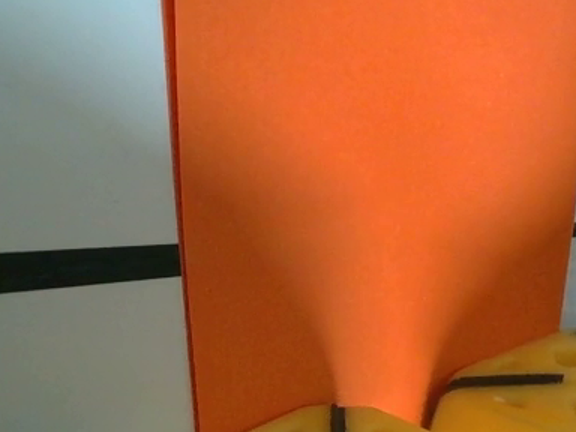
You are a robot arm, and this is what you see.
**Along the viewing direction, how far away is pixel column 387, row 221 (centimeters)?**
Maybe 10 cm.

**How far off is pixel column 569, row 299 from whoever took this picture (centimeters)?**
16 cm, roughly.

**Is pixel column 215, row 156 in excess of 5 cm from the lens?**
Yes

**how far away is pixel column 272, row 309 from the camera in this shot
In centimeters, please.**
Somewhere near 8 cm.

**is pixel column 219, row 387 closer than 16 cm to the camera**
Yes

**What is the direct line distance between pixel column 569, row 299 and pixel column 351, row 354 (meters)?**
Best guess: 0.09 m.

